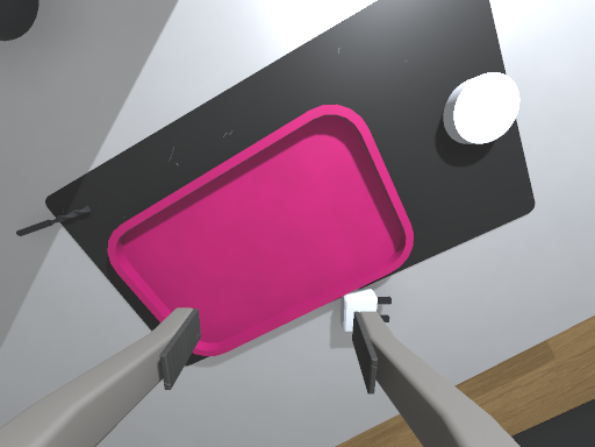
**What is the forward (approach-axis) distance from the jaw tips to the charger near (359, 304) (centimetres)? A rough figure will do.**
12

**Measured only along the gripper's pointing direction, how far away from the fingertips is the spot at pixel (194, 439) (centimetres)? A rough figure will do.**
14

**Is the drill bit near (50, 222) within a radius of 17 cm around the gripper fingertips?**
No

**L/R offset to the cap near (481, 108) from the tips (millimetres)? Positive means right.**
154

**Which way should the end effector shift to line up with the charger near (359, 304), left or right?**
right

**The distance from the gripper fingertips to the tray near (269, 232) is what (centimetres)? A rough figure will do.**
13

